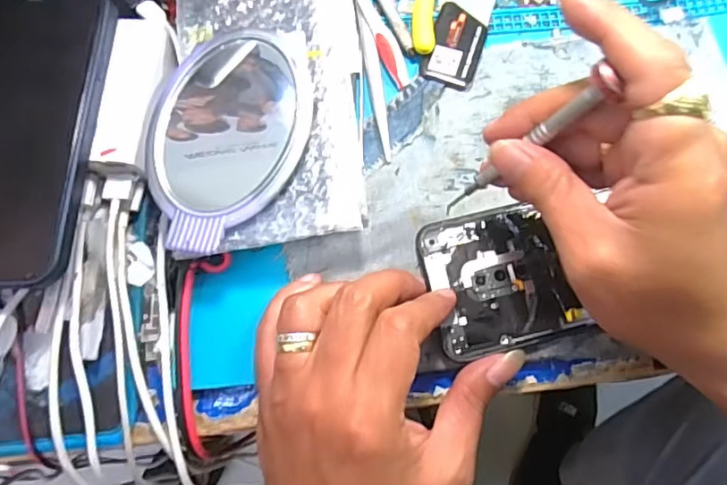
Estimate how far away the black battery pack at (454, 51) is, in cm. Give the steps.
Endpoints: (466, 10), (442, 83)
True size: about 4.8 cm
Apparent size = sqrt((466 - 442)^2 + (83 - 10)^2) = 77 px
Focal length: about 550 px
Distance = focal length * true size / apparent size = 550 * 4.8 / 77 = 34.3 cm
